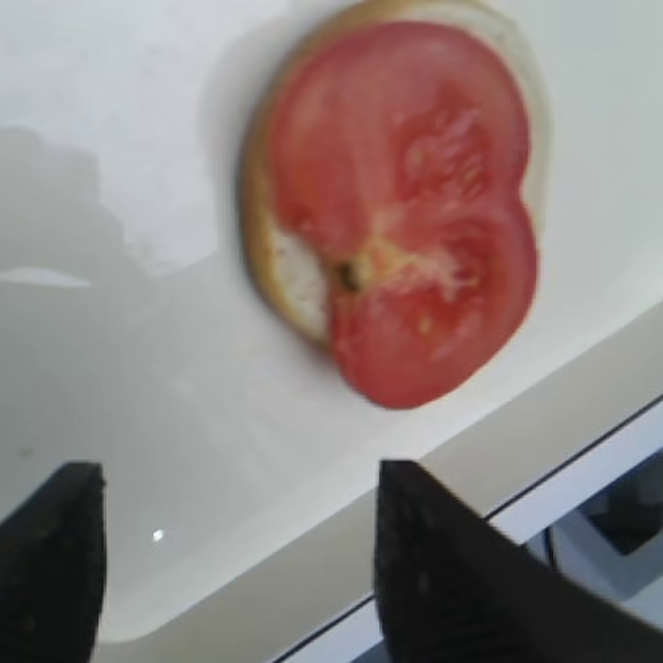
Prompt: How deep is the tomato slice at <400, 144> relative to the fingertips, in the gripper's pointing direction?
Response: Approximately 6.1 centimetres.

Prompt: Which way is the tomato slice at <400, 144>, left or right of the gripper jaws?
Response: The tomato slice at <400, 144>? right.

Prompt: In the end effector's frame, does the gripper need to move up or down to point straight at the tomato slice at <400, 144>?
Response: Move the gripper up.

